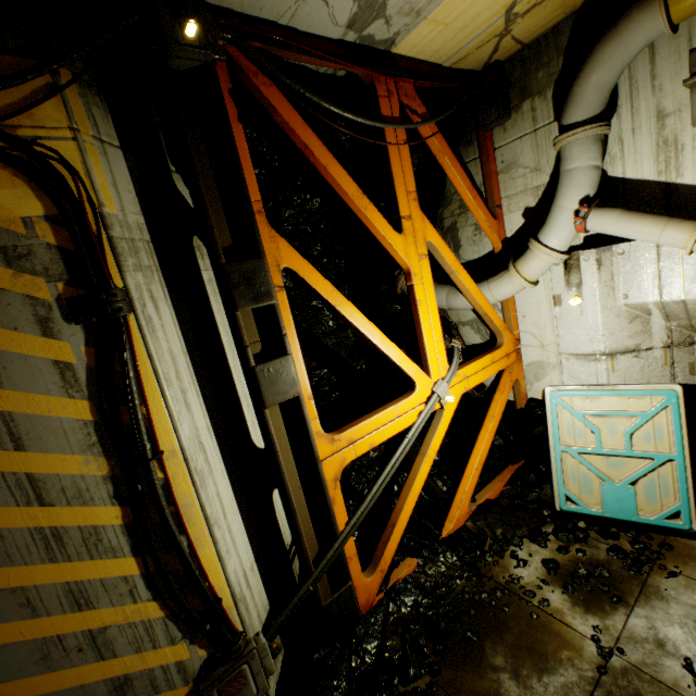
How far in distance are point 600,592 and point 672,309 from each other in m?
3.76

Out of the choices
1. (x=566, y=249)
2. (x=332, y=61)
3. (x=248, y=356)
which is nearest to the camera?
(x=248, y=356)

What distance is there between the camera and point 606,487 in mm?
5102

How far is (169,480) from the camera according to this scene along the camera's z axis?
10.2 feet

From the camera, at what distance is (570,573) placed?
15.2ft

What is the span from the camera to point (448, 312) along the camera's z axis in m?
7.77

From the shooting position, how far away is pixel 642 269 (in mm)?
4680

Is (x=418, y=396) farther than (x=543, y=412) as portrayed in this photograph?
No

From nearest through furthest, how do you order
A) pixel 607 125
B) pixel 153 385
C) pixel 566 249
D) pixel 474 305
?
pixel 153 385, pixel 607 125, pixel 566 249, pixel 474 305

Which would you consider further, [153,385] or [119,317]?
[153,385]

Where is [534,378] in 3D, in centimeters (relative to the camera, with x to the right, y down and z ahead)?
(356, 59, 664)

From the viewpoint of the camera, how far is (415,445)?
6852 mm

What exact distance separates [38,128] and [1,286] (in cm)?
120

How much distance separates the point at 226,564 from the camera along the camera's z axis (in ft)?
11.3

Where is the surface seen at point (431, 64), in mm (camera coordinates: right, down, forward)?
(1221, -4156, 5105)

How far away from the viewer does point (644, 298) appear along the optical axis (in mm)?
4750

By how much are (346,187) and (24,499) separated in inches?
166

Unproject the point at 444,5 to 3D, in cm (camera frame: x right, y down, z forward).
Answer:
(110, -391, 398)

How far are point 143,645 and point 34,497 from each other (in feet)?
5.37

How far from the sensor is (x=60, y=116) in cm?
264

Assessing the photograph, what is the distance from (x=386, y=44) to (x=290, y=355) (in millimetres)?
4126

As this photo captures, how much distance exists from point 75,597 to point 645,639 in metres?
5.56

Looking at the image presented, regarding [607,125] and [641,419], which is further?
[641,419]
